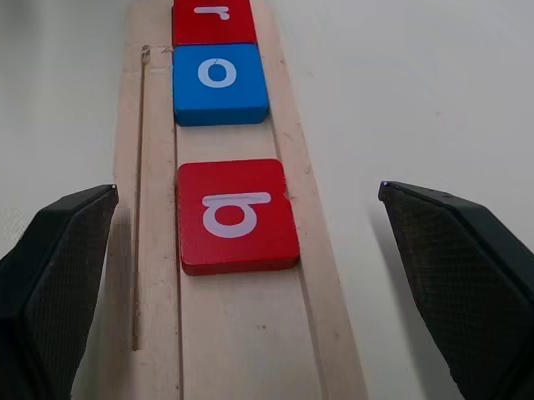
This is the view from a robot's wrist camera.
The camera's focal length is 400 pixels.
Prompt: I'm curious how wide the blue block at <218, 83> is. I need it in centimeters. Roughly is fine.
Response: I'd put it at 3 centimeters.

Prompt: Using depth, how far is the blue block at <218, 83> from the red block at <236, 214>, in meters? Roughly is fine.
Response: Best guess: 0.05 meters.

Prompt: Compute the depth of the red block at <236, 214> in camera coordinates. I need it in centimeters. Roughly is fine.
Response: Estimated at 11 centimeters.

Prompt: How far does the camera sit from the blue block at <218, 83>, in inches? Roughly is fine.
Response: Depth: 5 inches.

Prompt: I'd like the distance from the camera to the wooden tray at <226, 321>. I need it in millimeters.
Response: Depth: 102 millimeters.

